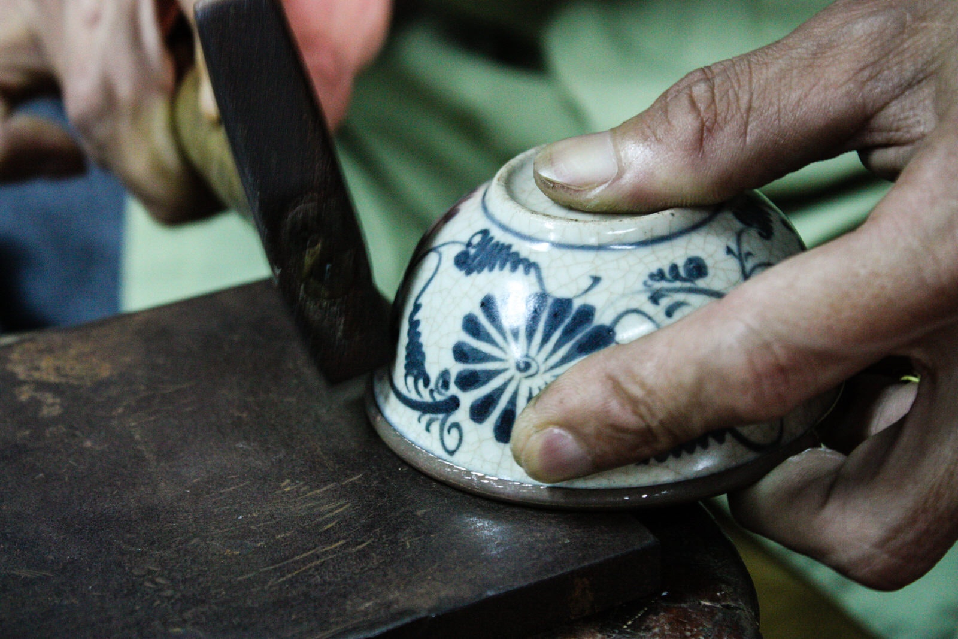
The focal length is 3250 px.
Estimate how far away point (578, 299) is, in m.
0.623
